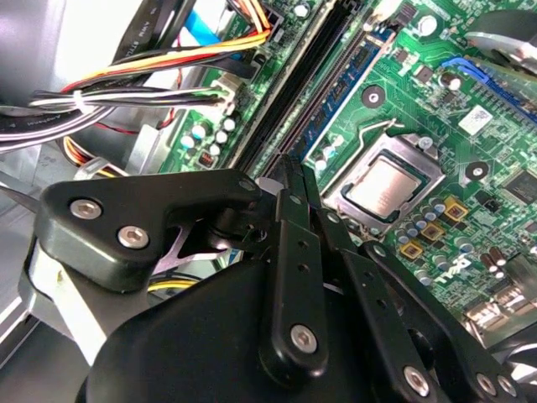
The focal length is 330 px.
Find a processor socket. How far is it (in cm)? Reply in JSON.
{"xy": [379, 186], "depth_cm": 19.3}
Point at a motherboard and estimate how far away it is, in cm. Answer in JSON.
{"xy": [413, 126], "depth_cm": 17.8}
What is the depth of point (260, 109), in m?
0.178
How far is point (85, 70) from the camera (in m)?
0.199
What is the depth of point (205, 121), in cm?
18.6
